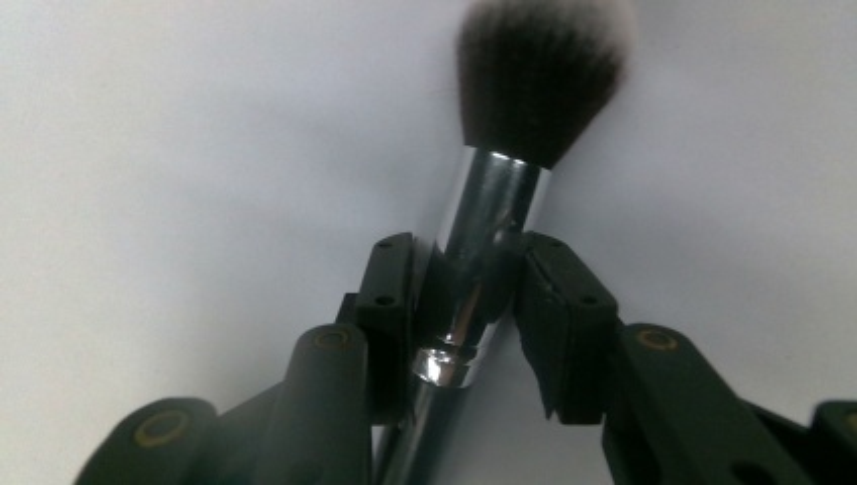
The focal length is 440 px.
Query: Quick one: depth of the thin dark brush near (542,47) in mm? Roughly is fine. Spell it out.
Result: sixty-seven millimetres
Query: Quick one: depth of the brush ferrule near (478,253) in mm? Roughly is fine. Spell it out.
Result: seventy-eight millimetres
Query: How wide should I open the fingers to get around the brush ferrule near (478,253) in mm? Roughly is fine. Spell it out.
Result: sixteen millimetres
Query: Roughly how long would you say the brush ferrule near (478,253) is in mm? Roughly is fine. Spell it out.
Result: forty-four millimetres
